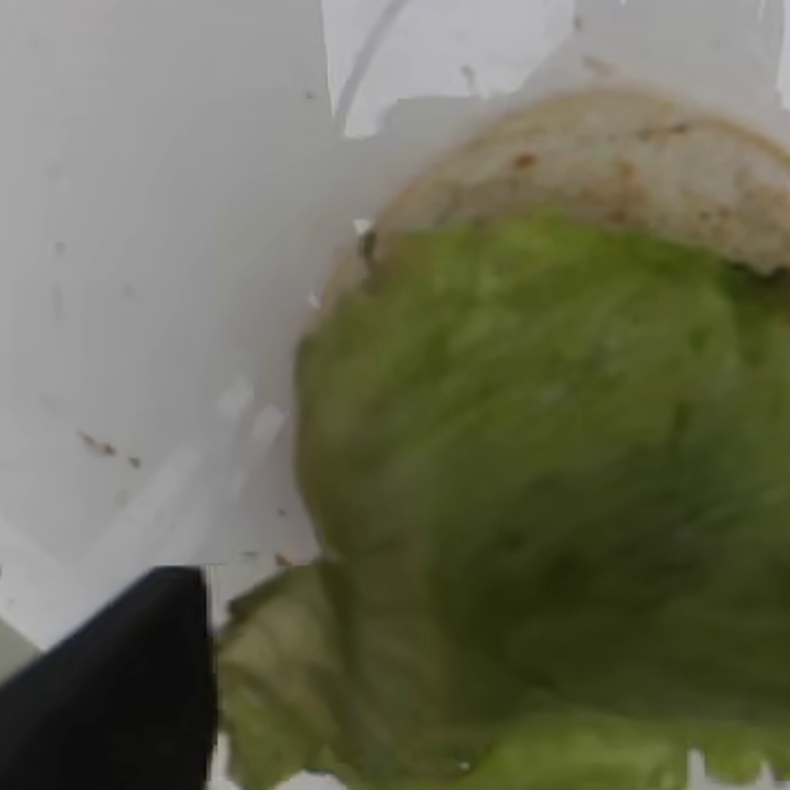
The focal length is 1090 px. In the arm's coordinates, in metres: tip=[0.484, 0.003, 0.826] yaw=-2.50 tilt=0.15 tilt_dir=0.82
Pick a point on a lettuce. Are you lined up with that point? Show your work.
Lettuce: at (575, 566)
Where the gripper would land: (517, 619)
Gap right in the picture ≈ 0.006 m
Gap up in the picture ≈ 0.007 m
Picture right, in the arm's axes = (cos(yaw), sin(yaw)) = (cos(-2.50), sin(-2.50)) = (-0.801, -0.598)
Picture up, in the arm's axes = (-sin(yaw), cos(yaw)) = (0.598, -0.801)
Move = gap right * picture right + gap up * picture up = 0.006 * (-0.801, -0.598) + 0.007 * (0.598, -0.801) = (-0.001, -0.009) m
New position = tip + move = (0.484, 0.003) + (-0.001, -0.009) = (0.483, -0.006) m
Distance to move = sqrt((-0.001)^2 + (-0.009)^2) = 0.009 m
Lined up (within 0.02 m)? 0.009 < 0.02, so yes
